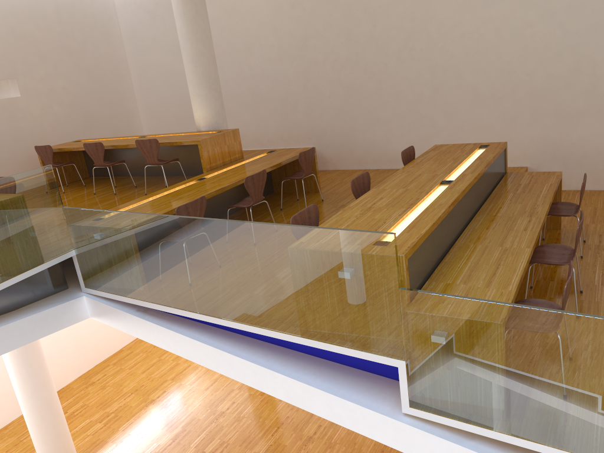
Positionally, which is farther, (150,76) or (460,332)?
(150,76)

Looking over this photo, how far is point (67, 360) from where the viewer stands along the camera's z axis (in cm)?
881

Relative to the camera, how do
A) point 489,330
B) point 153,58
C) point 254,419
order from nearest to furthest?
point 489,330 < point 254,419 < point 153,58

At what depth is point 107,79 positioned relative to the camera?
9278 mm

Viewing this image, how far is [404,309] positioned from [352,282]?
334 mm

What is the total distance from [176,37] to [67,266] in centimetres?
502

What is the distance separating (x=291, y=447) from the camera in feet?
21.1

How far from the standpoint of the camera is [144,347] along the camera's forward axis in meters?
9.69

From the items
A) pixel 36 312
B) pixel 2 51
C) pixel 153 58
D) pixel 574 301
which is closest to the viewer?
pixel 574 301

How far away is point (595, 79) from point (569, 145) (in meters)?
0.81

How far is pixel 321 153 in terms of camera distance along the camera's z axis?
8.23 metres

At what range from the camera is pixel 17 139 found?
793 cm

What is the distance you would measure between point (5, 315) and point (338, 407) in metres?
2.89

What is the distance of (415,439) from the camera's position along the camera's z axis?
305 centimetres

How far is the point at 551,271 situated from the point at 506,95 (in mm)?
2974

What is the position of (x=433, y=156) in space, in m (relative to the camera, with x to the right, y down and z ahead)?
(1.33, -0.71, 5.28)

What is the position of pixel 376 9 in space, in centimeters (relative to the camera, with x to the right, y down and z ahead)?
(101, -293, 708)

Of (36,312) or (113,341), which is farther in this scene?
(113,341)

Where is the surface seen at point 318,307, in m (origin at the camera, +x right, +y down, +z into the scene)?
(0.10, 0.50, 3.23)

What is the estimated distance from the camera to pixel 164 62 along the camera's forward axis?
9207 mm

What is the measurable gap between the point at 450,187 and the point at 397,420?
6.10 feet

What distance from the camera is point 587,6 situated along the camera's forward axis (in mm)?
5901

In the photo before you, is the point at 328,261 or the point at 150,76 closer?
the point at 328,261
